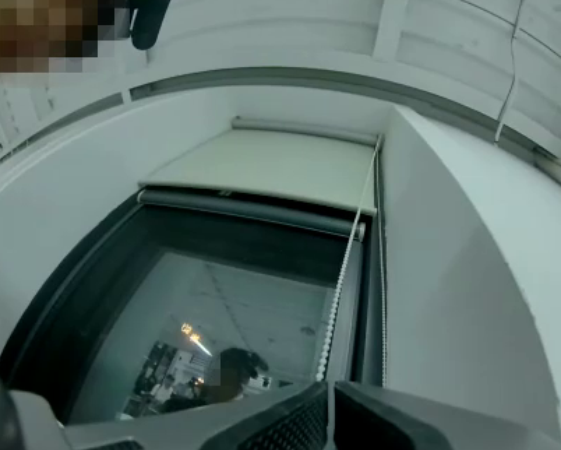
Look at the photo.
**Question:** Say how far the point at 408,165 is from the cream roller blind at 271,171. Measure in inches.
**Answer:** 16.8

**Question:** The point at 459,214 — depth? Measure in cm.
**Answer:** 15.4

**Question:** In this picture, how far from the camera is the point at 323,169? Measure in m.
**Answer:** 0.706

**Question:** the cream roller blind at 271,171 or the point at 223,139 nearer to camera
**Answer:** cream roller blind at 271,171

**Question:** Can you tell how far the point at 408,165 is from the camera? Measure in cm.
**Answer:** 37.9

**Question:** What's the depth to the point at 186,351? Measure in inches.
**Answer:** 11.3

